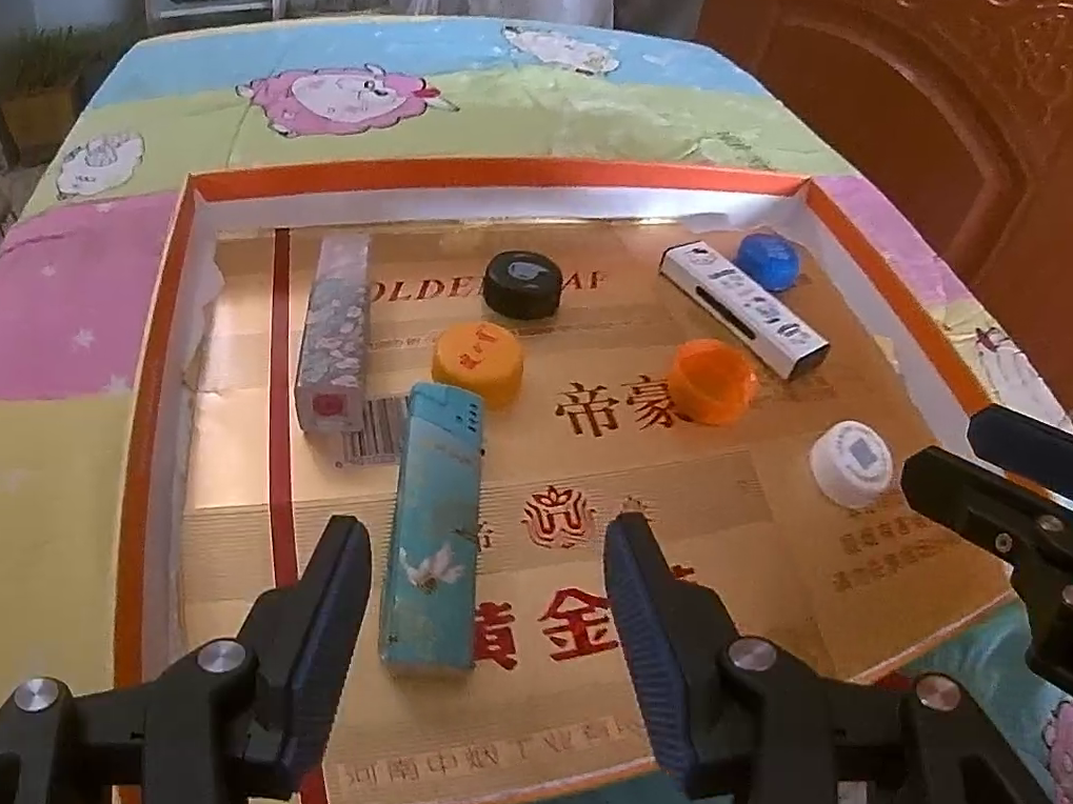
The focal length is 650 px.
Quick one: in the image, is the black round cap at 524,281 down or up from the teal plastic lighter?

Up.

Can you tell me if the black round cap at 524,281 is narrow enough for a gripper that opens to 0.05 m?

Yes.

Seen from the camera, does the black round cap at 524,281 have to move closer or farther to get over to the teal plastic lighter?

Closer.

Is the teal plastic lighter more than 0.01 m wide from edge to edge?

Yes.

